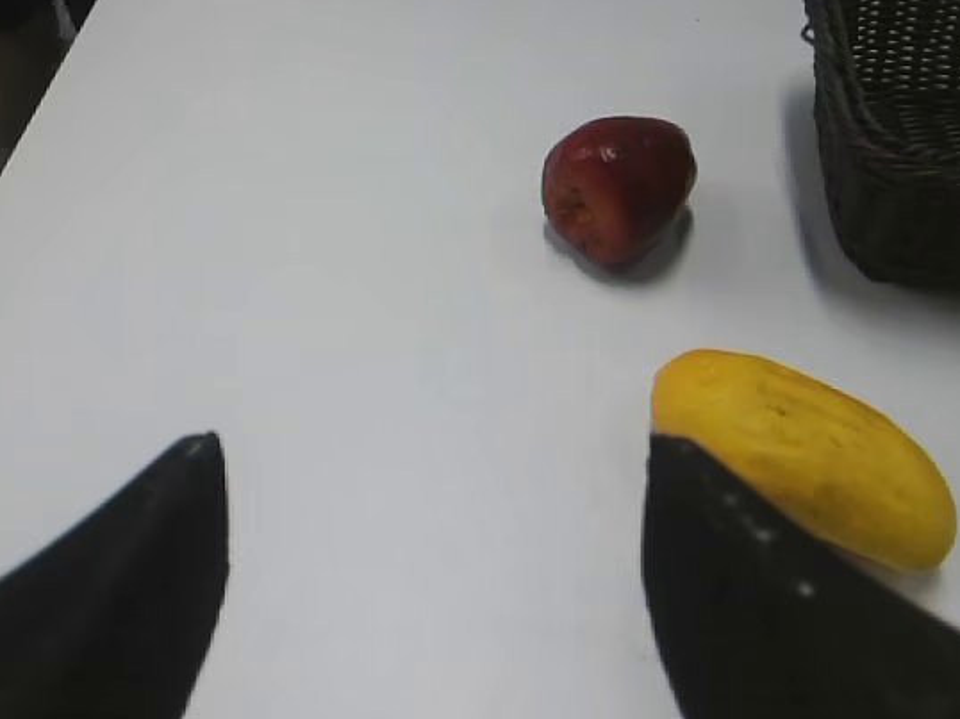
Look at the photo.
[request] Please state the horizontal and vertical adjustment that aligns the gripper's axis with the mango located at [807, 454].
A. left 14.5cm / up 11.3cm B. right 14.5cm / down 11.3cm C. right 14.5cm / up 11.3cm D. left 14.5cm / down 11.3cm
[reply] B.
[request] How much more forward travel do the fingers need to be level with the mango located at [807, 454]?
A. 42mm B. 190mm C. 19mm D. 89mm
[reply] B.
